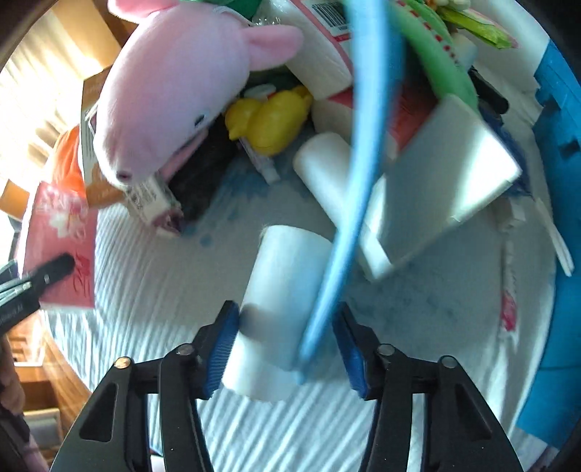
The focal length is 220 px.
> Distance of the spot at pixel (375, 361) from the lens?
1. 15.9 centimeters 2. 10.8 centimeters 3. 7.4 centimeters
3
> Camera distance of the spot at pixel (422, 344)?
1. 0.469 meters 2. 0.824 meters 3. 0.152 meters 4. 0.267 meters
3
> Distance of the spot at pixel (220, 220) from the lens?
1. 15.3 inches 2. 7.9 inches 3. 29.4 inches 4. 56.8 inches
2
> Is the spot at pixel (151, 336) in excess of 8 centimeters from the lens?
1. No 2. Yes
2
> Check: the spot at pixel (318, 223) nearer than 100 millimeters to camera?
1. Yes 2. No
2
